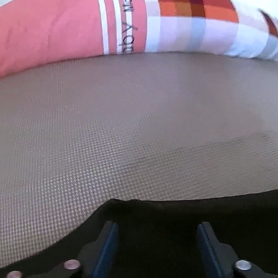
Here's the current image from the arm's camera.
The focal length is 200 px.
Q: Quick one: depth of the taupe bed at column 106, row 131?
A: 21.1 centimetres
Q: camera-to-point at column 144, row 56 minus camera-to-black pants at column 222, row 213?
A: 21.7 centimetres
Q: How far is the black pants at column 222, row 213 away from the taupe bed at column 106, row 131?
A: 13.8 centimetres
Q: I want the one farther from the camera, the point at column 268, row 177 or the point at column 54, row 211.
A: The point at column 268, row 177
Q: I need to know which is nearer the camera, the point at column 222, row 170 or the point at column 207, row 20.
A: The point at column 222, row 170
